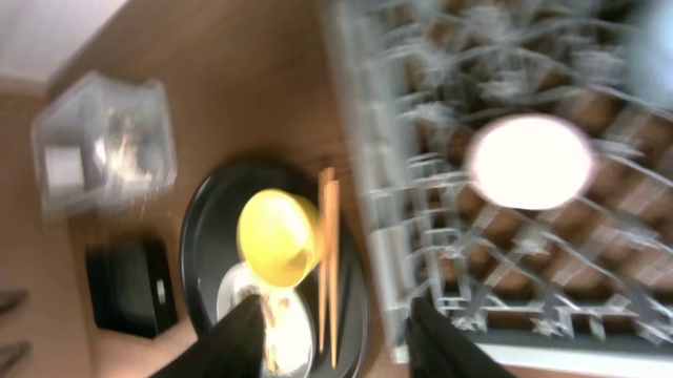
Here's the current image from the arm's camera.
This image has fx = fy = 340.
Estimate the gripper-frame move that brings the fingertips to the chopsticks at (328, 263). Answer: Left 0.8 cm; down 17.7 cm; forward 25.8 cm
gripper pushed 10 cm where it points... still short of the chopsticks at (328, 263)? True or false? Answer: True
